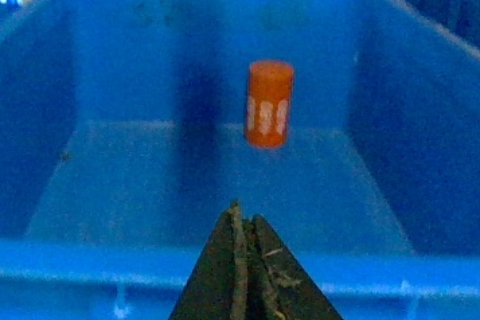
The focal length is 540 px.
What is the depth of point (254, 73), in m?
0.529
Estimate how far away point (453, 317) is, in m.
0.159
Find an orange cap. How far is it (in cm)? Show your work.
Location: (270, 78)
Edges: (266, 147), (272, 60)
Size in pixels = sqrt((272 - 266)^2 + (147 - 60)^2) = 87 px
Physical size ≈ 8.8 cm
Depth = focal length * physical size / size in pixels = 540 * 8.8 / 87 = 54.6 cm
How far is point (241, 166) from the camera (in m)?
0.523
